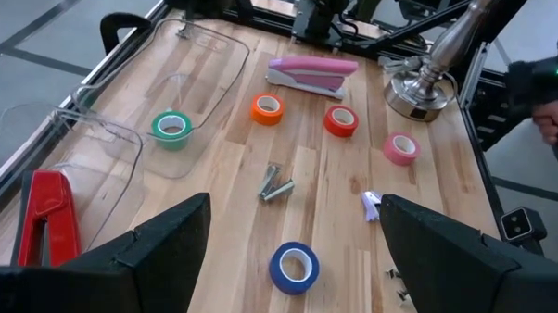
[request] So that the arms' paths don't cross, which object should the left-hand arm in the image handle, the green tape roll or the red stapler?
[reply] the red stapler
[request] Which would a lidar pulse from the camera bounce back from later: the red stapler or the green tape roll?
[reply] the green tape roll
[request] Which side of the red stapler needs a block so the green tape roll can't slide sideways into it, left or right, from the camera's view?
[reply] right
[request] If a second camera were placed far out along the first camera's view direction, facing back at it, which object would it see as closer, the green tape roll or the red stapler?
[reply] the green tape roll
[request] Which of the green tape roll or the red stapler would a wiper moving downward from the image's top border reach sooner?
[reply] the green tape roll
